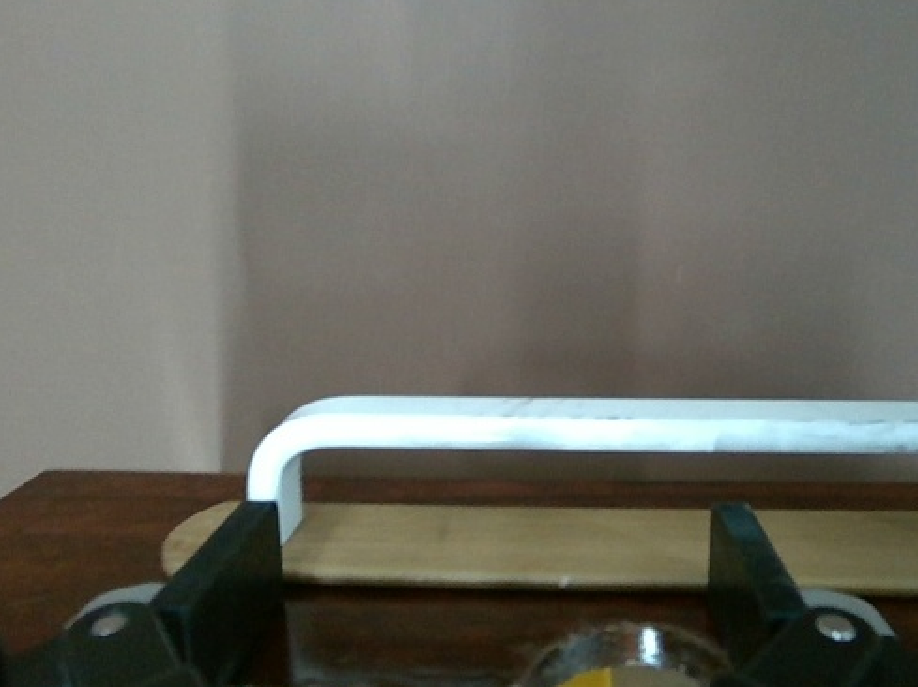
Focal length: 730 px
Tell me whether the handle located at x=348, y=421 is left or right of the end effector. left
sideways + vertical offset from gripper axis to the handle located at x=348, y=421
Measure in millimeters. left: 35 / up: 25
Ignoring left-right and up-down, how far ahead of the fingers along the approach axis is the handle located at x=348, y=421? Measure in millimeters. 10
